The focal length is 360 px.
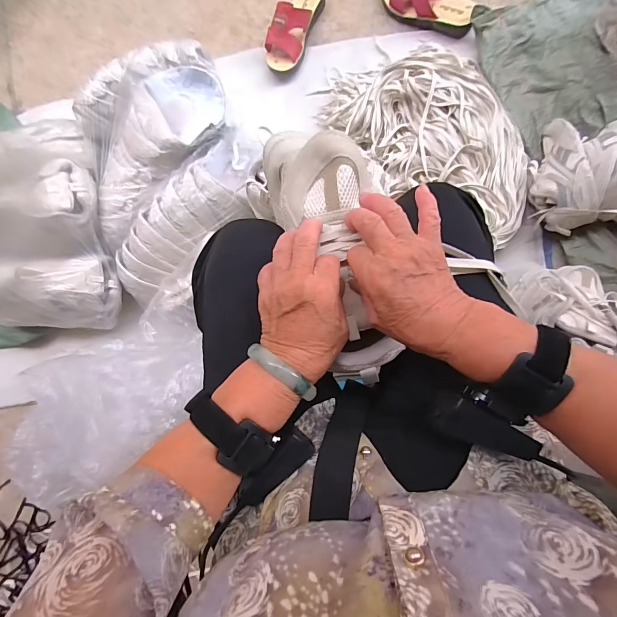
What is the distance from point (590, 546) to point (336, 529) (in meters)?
0.13

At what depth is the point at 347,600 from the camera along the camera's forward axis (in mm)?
160

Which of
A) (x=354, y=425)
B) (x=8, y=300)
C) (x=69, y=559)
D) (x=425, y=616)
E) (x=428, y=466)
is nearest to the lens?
(x=425, y=616)

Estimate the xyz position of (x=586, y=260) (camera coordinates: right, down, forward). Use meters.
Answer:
(0.559, -0.095, 0.730)

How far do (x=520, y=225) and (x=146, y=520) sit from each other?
0.82 meters

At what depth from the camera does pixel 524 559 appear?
172 millimetres

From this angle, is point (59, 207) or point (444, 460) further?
point (59, 207)

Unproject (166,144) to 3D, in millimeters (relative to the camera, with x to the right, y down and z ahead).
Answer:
(-278, -319, 728)

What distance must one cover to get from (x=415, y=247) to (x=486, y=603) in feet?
0.72

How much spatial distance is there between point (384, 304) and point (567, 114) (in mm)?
812

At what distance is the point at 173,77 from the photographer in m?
0.78

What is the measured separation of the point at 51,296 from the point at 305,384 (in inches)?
28.10

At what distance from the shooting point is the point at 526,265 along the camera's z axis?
75.1 cm

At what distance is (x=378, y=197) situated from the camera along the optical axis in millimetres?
307

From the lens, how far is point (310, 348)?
27.5 cm

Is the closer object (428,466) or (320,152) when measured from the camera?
(428,466)

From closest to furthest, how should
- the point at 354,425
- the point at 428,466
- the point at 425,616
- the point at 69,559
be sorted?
the point at 425,616
the point at 69,559
the point at 428,466
the point at 354,425

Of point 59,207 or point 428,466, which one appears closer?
point 428,466

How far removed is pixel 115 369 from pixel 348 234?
25.23 inches

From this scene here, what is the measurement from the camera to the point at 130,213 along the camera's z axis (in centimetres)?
75.8

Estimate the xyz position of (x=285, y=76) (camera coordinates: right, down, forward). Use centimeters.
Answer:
(-5.6, -55.5, 90.8)

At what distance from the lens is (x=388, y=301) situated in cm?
27.1

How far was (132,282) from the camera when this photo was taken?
31.29 inches
